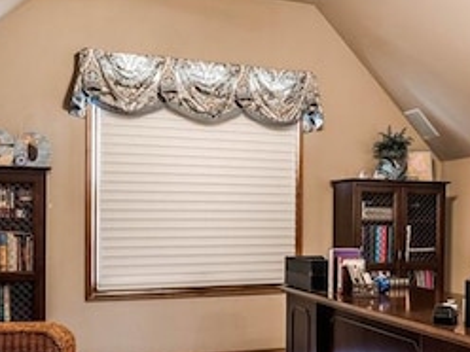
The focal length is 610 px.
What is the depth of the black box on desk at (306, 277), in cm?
349.1
